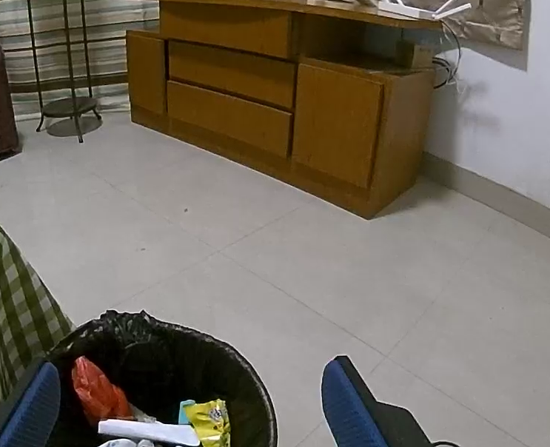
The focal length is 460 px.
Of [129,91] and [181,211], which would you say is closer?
[181,211]

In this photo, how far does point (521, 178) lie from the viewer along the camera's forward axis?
1.632 metres

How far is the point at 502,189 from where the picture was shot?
169.5 centimetres

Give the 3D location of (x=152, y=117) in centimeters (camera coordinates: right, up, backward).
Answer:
(-56.8, 50.9, -207.1)

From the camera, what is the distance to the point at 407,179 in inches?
68.19

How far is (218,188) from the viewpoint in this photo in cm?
165.8

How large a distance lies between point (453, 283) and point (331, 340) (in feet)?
1.569

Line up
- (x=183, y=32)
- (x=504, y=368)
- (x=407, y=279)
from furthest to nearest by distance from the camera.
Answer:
(x=183, y=32)
(x=407, y=279)
(x=504, y=368)

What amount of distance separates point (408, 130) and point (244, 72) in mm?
624

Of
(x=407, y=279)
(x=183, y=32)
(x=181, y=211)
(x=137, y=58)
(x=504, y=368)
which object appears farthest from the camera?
(x=137, y=58)

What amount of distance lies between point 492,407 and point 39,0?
239.6 cm

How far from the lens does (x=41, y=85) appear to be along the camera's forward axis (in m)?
2.026

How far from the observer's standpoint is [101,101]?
7.267 ft

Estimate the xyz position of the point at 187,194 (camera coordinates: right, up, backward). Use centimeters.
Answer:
(-30.9, 10.5, -160.9)

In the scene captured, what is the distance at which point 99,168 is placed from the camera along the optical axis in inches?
68.61

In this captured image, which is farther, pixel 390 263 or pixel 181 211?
pixel 181 211

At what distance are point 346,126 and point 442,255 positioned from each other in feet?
1.688

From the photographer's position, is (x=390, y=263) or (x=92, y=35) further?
(x=92, y=35)

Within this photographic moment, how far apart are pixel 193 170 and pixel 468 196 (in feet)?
3.754

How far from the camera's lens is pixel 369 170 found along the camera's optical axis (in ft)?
4.803

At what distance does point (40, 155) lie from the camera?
182.5cm

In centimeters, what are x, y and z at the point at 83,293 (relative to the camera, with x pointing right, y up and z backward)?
(-50.6, -18.5, -112.9)

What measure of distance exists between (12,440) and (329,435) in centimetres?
88.3
